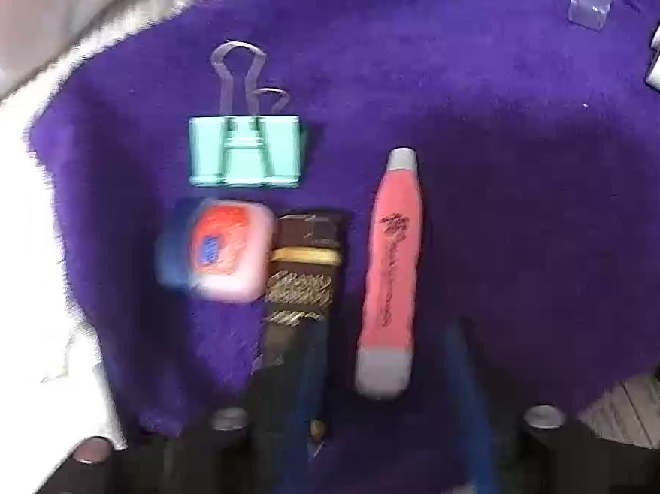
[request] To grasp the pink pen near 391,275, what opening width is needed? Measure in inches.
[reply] 0.6
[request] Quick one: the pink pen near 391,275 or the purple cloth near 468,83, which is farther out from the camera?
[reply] purple cloth
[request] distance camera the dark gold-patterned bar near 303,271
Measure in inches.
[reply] 5.7
